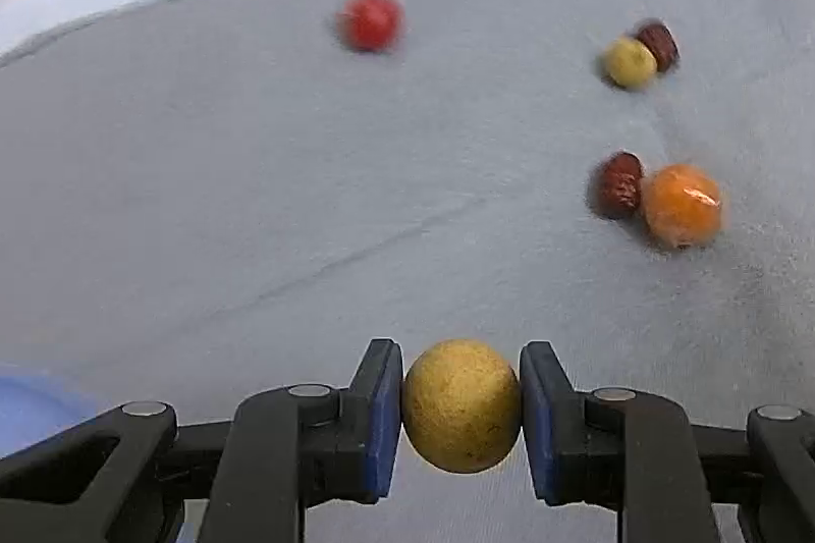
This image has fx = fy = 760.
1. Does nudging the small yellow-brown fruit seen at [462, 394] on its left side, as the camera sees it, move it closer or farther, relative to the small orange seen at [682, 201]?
closer
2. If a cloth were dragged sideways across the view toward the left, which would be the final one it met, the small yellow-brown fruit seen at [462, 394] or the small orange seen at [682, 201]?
the small yellow-brown fruit
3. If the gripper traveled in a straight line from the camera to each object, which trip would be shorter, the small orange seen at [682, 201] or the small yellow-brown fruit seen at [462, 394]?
the small yellow-brown fruit
